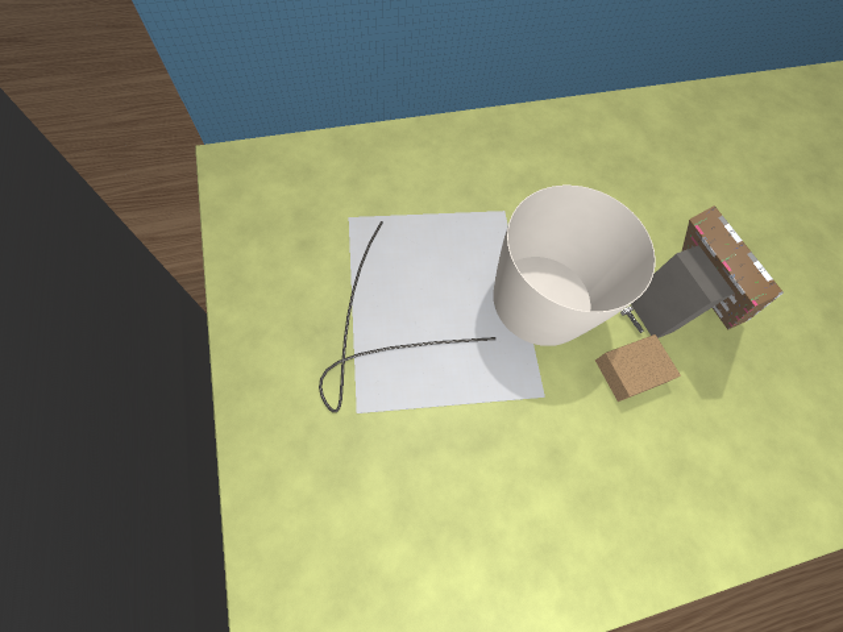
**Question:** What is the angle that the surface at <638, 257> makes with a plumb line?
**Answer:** 4°

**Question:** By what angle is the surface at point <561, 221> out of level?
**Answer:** 84°

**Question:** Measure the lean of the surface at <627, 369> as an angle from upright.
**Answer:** 90°

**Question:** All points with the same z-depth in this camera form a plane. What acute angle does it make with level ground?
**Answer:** 24°

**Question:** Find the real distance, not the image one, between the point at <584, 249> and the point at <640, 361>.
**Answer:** 7.2 inches

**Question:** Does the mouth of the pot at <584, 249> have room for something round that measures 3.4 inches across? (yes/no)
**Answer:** yes

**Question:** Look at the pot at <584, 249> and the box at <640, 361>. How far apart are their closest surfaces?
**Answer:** 1.5 inches

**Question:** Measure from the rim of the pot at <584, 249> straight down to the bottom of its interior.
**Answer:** 6.0 inches

